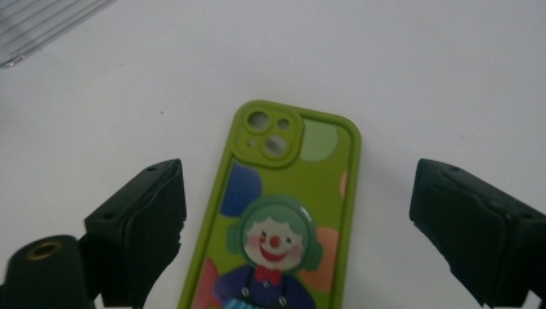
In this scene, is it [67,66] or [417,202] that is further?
[67,66]

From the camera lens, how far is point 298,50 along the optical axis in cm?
19.8

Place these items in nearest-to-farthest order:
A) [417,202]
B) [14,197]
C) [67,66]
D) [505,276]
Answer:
[505,276]
[417,202]
[14,197]
[67,66]

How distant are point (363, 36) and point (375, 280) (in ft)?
0.536

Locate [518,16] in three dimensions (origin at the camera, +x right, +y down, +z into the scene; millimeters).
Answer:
(189, -106, 214)

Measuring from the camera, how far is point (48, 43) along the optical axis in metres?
0.196

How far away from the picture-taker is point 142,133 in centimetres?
17.4

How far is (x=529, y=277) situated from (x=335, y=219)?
0.284 ft

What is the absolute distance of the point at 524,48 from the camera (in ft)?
0.667

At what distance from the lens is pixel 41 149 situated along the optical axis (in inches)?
6.64

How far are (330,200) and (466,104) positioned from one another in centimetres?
12.0

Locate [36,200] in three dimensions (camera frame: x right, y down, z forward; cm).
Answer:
(-13.4, 2.6, 15.8)

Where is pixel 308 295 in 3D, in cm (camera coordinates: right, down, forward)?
(1.7, 6.7, 13.3)

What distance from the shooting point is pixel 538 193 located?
165 mm

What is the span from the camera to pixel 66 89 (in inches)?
7.23

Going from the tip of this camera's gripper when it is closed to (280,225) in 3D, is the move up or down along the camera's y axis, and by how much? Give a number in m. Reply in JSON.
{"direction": "down", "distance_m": 0.030}

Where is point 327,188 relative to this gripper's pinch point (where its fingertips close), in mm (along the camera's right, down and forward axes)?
(21, 12, 39)

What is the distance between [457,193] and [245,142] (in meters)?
0.109

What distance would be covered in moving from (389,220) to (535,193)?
9.1 cm

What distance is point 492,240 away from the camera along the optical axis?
0.215ft

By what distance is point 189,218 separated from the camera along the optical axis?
0.512 feet

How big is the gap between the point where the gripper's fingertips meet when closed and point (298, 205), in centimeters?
4.2

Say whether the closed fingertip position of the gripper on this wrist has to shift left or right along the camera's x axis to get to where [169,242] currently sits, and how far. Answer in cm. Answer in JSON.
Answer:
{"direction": "left", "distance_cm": 3.6}

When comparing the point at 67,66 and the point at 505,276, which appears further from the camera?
the point at 67,66

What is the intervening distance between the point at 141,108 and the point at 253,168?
86 millimetres

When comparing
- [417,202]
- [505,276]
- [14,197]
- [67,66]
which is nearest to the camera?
[505,276]
